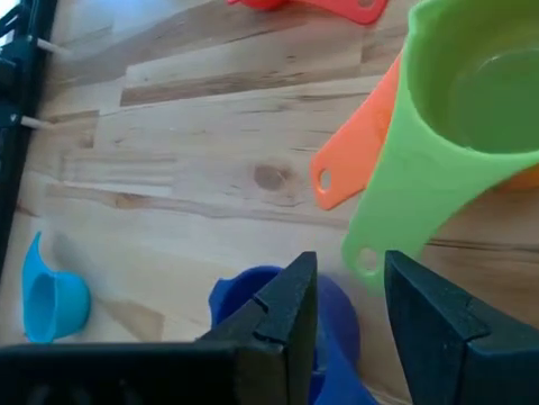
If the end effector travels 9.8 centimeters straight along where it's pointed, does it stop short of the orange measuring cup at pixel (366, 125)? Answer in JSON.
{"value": false}
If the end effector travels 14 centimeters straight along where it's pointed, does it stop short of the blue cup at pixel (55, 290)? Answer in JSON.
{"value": true}
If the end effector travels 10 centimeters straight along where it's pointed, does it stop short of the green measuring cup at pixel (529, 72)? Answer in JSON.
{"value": false}
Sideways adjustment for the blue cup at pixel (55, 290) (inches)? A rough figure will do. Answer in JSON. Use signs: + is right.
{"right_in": -10}
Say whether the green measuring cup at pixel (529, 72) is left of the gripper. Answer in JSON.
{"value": false}
